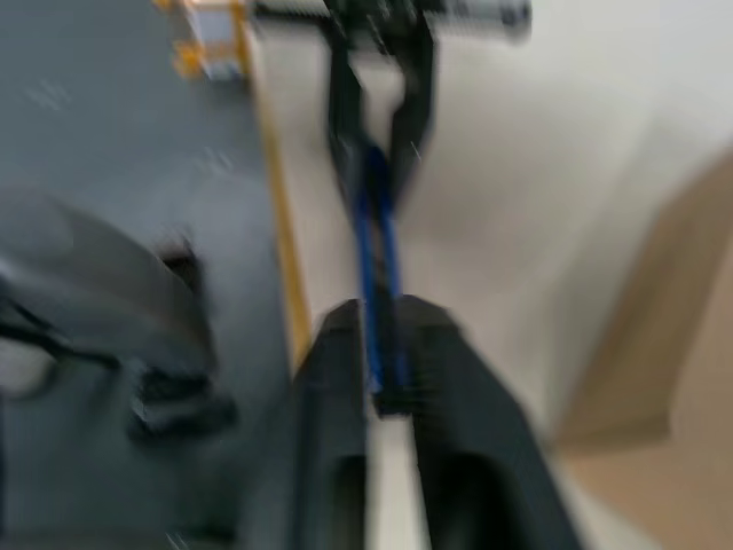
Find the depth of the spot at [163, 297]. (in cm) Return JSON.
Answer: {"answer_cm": 40.7}
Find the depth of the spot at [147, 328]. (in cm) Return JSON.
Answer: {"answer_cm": 39.6}
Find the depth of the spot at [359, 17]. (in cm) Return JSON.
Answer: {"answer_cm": 17.7}
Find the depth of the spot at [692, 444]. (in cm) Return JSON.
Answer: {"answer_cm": 10.7}
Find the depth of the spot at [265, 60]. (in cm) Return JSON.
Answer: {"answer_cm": 20.5}
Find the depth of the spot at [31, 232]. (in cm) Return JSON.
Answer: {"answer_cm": 29.5}
